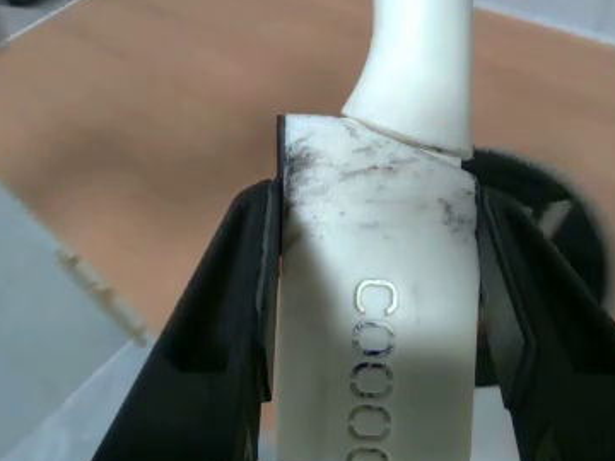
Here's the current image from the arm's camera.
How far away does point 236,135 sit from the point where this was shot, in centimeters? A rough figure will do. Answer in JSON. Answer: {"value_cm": 72}
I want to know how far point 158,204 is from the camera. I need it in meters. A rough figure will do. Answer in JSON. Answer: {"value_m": 0.66}
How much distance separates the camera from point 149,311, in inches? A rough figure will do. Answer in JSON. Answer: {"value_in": 22}
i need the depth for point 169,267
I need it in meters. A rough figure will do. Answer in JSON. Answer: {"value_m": 0.59}
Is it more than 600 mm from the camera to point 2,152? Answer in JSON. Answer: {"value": true}
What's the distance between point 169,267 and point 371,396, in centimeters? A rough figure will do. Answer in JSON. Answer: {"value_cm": 49}
